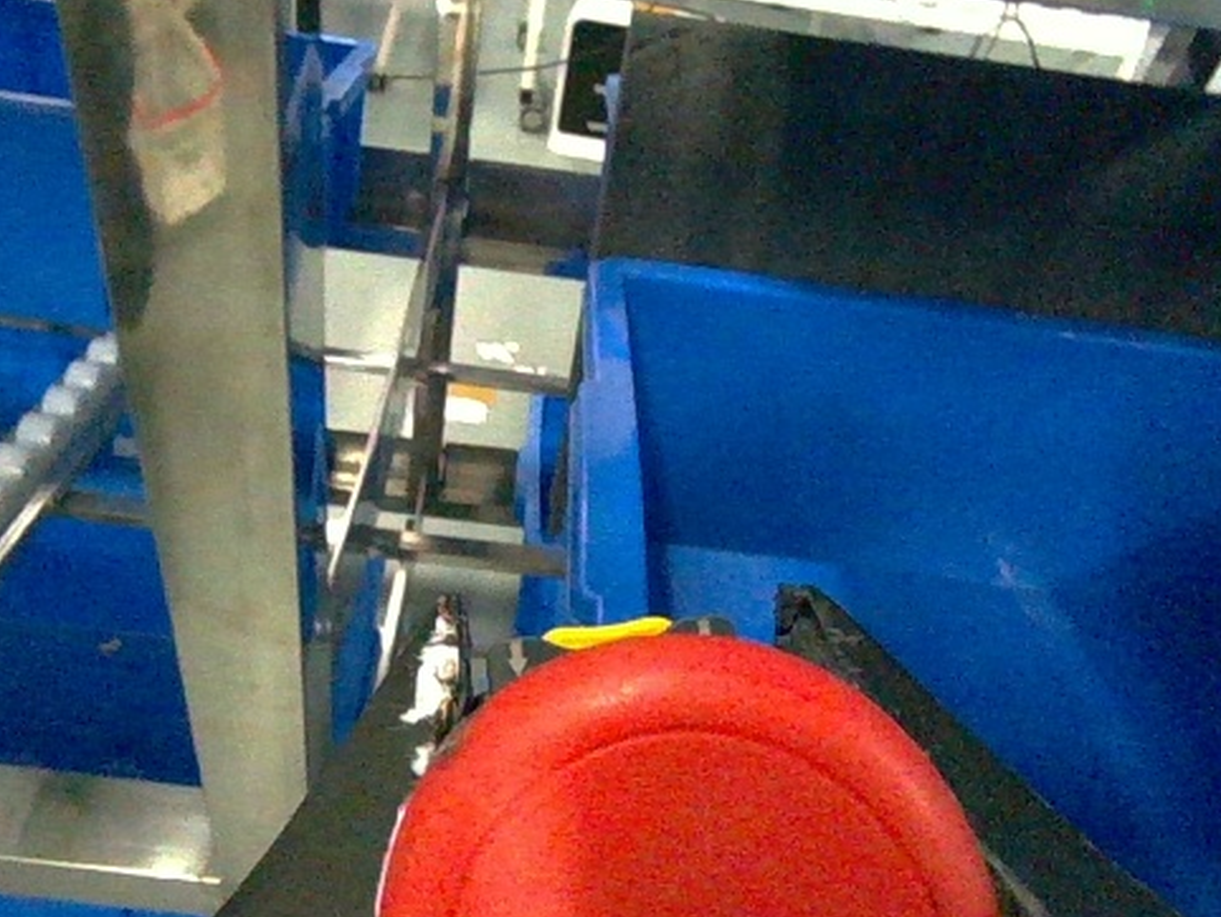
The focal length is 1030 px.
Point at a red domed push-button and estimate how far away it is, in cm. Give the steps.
Location: (677, 804)
Opposite edges: (409, 808), (958, 808)
Apparent span = 958 − 409 = 549 px
Physical span ≈ 3.4 cm
Depth = focal length × physical span ÷ apparent span = 1030 × 3.4 ÷ 549 = 6.4 cm
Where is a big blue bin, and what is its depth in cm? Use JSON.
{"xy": [1105, 586], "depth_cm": 58.2}
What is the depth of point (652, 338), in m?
0.50
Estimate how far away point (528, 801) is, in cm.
6.3
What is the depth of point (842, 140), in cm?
46.7
